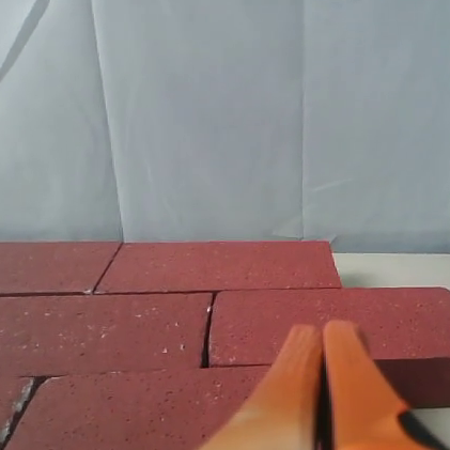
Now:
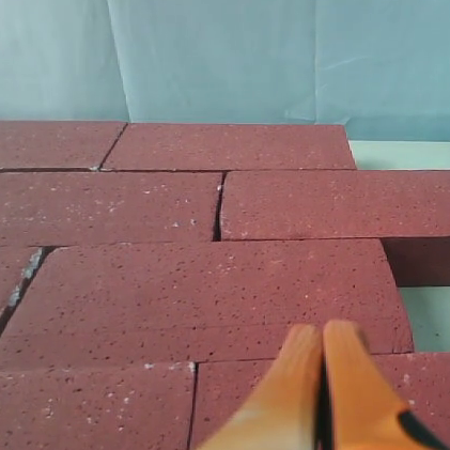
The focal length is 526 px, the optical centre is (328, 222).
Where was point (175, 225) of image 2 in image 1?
[165, 350]
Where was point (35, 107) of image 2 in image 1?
[33, 225]
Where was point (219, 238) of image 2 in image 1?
[207, 365]
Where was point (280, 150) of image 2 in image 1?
[268, 268]
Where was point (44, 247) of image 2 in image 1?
[35, 377]
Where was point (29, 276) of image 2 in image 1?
[20, 409]
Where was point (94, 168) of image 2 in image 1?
[88, 291]
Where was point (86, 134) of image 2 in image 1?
[82, 255]
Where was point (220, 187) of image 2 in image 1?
[210, 309]
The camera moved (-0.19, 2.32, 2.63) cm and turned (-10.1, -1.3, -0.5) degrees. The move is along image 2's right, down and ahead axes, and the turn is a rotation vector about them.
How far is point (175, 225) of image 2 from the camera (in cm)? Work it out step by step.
Match in image 1: (165, 350)
Lens distortion: small
Without the rotation = (165, 350) rotated by (10.1, 1.3, 0.5) degrees = (181, 253)
Disparity in y = 253 - 225 = 28 px
Pixels from centre = 253 - 222 = 31 px
Depth = (focal length * move down - pixels from centre * move ahead) / disparity = (526 * 2.32 - 31 * 2.63) / 28 = (1220.32 - 81.53) / 28 = 1138.79 / 28 = 40.7 cm
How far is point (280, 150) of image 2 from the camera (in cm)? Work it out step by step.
Match in image 1: (268, 268)
Lens distortion: small
Without the rotation = (268, 268) rotated by (10.1, 1.3, 0.5) degrees = (280, 175)
Disparity in y = 175 - 150 = 25 px
Pixels from centre = 175 - 222 = -47 px
Depth = (focal length * move down - pixels from centre * move ahead) / disparity = (526 * 2.32 - (-47) * 2.63) / 25 = (1220.32 - (-123.61)) / 25 = 1343.93 / 25 = 53.8 cm
